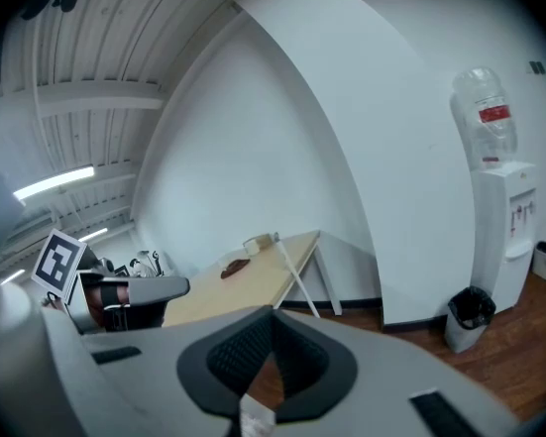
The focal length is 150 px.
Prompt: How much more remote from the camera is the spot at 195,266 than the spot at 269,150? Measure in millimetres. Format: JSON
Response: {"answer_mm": 1150}

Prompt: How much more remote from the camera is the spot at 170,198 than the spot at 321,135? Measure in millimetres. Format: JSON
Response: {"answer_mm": 1143}

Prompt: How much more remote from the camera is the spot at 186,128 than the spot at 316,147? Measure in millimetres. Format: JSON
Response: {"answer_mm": 531}

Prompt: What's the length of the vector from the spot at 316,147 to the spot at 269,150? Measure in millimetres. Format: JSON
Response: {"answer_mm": 347}

